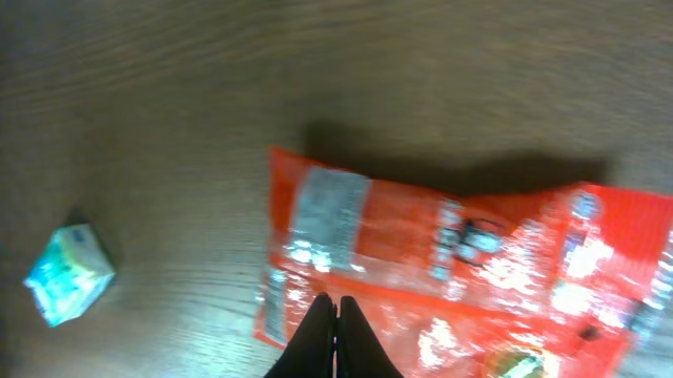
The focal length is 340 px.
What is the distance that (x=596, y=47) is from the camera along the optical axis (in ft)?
0.428

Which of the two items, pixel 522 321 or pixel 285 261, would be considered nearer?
pixel 522 321

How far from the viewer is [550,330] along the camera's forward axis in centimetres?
12.7

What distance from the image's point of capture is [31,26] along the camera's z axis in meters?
0.290

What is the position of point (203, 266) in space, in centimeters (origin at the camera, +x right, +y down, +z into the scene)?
(-8.9, 5.4, 23.3)

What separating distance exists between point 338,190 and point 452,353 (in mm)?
83

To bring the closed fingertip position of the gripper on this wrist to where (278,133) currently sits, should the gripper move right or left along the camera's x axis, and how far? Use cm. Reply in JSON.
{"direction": "left", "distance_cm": 3.1}

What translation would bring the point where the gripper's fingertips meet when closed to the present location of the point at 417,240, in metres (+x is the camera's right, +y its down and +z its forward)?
(0.034, -0.014, 0.042)

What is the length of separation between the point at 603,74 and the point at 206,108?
20.4 centimetres

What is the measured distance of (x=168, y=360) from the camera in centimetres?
26.1

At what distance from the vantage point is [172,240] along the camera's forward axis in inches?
9.57

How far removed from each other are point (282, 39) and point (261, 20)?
0.061 feet

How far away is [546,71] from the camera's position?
138 millimetres

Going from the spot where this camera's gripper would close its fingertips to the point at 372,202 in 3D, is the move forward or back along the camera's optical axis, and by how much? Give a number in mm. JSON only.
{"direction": "forward", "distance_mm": 49}

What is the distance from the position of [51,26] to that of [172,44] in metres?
0.143

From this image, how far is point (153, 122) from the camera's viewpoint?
0.238m

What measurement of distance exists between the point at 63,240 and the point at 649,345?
36.1cm

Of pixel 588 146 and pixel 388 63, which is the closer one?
pixel 588 146

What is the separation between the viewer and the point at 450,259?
5.21 inches

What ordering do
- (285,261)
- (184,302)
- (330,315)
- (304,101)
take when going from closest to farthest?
1. (330,315)
2. (285,261)
3. (304,101)
4. (184,302)

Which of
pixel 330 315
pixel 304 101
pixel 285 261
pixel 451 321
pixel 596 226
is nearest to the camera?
pixel 330 315

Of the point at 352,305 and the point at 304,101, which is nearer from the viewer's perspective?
the point at 352,305

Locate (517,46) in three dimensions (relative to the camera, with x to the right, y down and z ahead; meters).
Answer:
(0.077, -0.059, 0.141)

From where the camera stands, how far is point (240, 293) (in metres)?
0.222

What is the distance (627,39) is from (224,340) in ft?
0.874

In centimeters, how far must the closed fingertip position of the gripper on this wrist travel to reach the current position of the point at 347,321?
2.1

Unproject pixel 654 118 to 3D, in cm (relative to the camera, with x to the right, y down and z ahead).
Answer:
(11.9, -2.6, 12.6)
